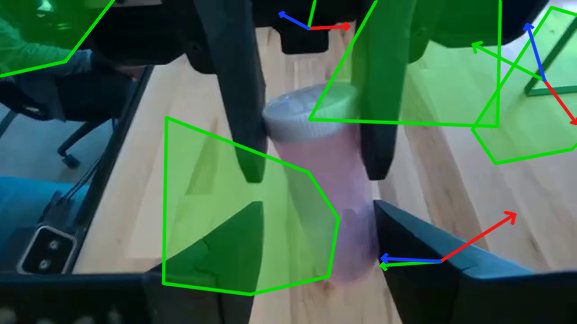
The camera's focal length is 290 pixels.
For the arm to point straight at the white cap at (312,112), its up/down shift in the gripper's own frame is 41 mm up.
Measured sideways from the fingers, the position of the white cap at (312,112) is 6 mm left.
